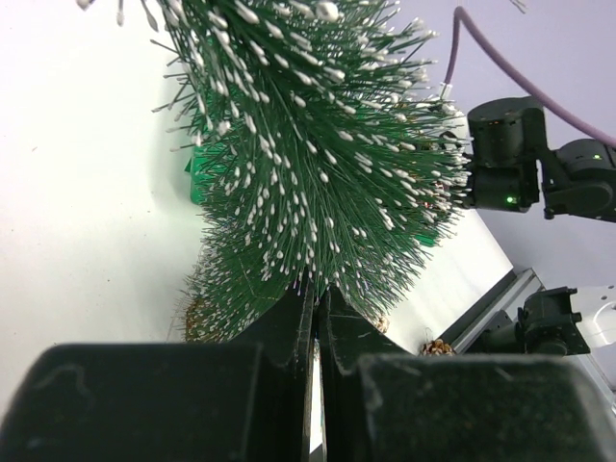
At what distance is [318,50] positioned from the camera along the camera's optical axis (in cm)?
10.7

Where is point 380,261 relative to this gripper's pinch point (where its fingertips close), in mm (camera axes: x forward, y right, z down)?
(-5, 25, -8)

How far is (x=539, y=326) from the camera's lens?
494 millimetres

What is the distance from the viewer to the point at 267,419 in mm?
44

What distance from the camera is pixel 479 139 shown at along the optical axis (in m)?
0.387

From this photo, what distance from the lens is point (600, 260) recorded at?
727mm

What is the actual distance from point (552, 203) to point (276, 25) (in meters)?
0.374

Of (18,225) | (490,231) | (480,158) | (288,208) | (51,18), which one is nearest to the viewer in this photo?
(288,208)

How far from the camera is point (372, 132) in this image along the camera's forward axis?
12.2cm

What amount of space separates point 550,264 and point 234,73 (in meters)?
0.875

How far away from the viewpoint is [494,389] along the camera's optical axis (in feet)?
0.102

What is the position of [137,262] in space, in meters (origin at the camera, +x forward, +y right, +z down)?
(0.366, -0.172, 0.030)

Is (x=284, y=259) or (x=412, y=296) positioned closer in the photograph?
(x=284, y=259)

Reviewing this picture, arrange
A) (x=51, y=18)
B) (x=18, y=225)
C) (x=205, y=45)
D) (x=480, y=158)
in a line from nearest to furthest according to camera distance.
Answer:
1. (x=205, y=45)
2. (x=18, y=225)
3. (x=480, y=158)
4. (x=51, y=18)

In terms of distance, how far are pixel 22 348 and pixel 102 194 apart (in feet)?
0.519

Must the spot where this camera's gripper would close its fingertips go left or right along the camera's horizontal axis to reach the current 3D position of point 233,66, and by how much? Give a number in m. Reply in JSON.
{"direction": "left", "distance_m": 0.022}

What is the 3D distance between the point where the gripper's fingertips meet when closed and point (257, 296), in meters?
0.026

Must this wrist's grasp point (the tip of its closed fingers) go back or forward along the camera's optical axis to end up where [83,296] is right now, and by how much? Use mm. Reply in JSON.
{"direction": "forward", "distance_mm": 177}

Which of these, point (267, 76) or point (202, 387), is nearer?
point (202, 387)

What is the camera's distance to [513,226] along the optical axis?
2.699 ft

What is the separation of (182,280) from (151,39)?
1.103 ft

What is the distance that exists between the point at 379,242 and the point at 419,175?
2.8 cm

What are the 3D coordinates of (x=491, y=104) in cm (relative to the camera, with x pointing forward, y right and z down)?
(39.8, 19.0, -13.6)

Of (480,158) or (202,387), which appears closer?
(202,387)

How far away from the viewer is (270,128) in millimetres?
113

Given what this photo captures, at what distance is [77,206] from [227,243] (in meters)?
0.277

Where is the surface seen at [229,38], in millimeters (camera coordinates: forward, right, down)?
(99, -22, -51)
